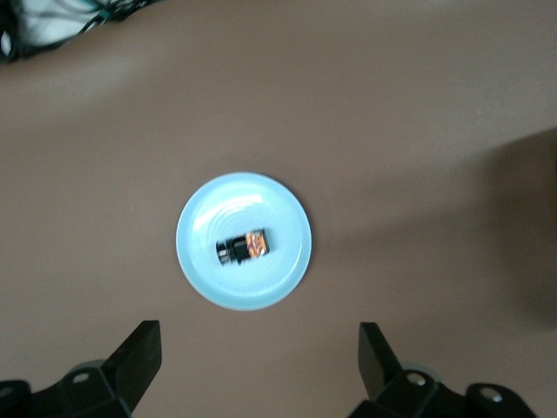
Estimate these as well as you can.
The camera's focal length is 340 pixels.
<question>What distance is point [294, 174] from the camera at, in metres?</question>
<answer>Approximately 0.466 m.</answer>
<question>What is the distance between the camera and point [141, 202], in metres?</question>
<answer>Approximately 0.483 m.</answer>
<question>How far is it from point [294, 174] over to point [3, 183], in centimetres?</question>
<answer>Approximately 43.2 cm.</answer>
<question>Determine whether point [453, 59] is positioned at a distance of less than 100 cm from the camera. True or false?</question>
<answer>True.</answer>
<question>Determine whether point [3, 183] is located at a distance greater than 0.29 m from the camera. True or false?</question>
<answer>True.</answer>
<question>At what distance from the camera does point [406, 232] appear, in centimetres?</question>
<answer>Approximately 45.7 cm.</answer>
